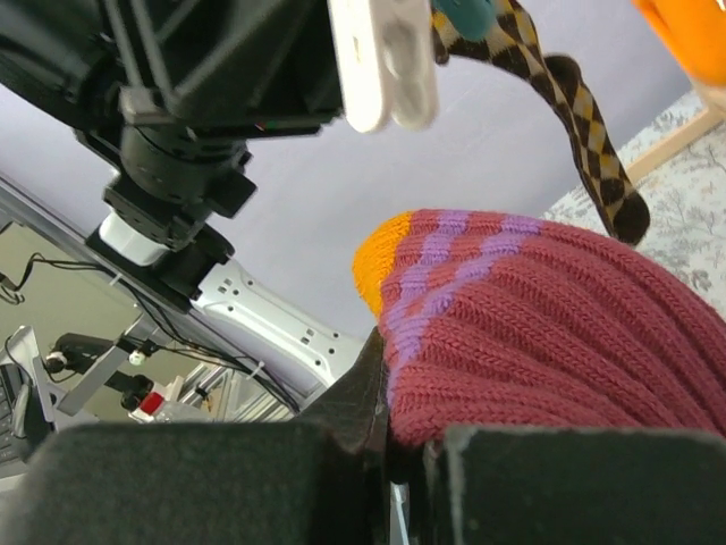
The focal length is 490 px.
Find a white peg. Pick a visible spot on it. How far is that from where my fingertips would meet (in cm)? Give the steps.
Where the fingertips would meet: pixel (401, 338), depth ≈ 14.9 cm
White peg: pixel (382, 56), depth ≈ 10.8 cm
Ahead = object depth - fingertip depth = 10.8 - 14.9 = -4.1 cm
Right of the fingertips ≈ -0.4 cm
Down from the fingertips ≈ -6.7 cm
Straight-line distance = sqrt(ahead^2 + right^2 + down^2) = sqrt((-4.1)^2 + (-0.4)^2 + (-6.7)^2) = 7.9 cm
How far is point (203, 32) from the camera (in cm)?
14.5
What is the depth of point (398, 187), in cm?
77.7
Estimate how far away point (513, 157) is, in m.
0.778
